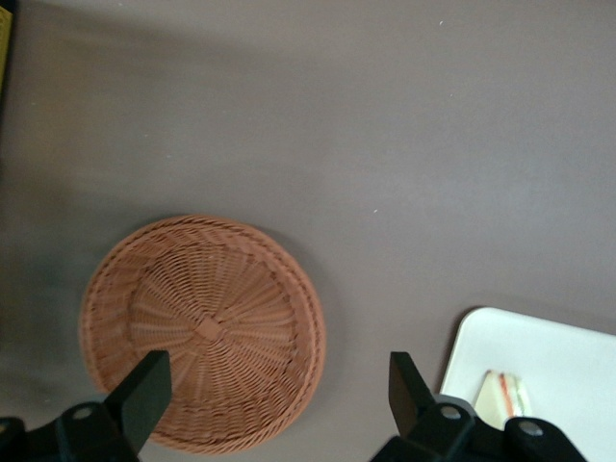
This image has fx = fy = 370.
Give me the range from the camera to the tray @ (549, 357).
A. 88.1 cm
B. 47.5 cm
B
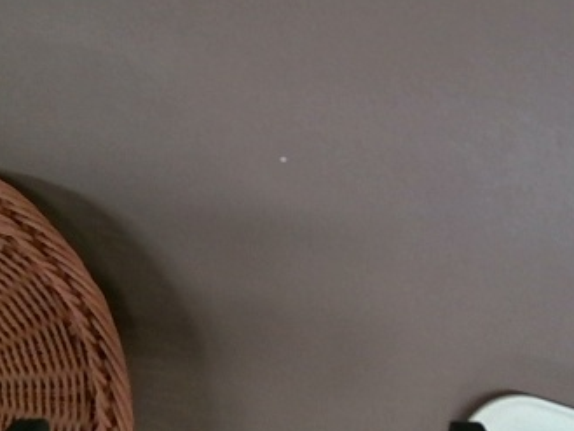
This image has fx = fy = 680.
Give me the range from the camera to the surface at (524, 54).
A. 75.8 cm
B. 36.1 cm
B
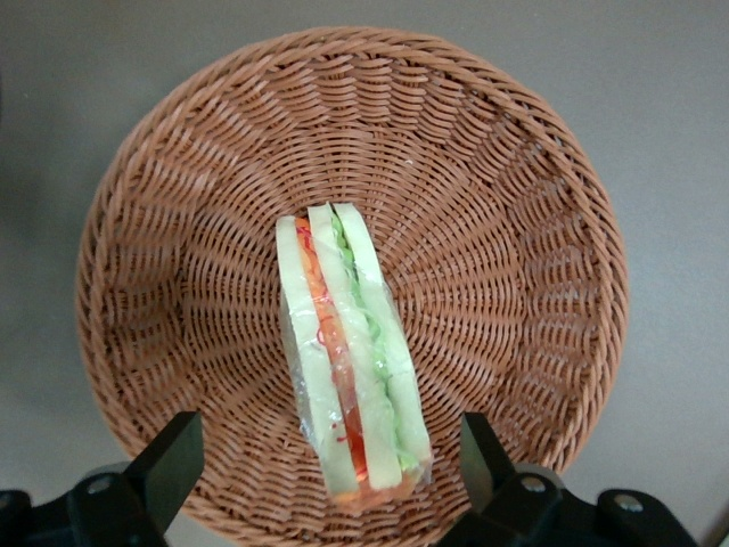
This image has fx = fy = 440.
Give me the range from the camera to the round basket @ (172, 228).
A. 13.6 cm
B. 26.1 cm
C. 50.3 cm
B
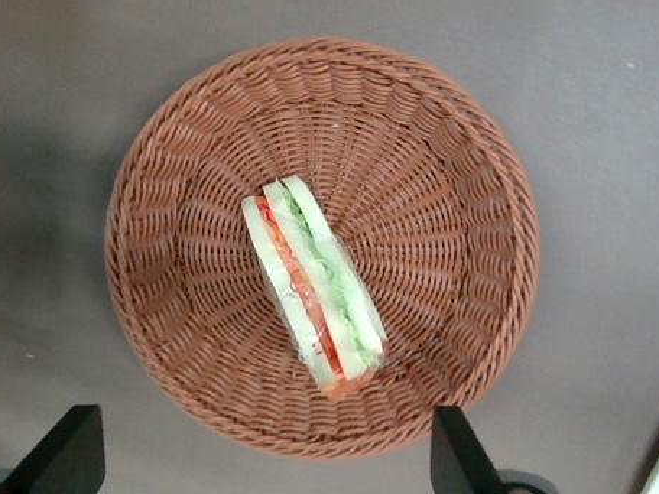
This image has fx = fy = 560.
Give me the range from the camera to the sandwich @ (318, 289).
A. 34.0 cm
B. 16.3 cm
A
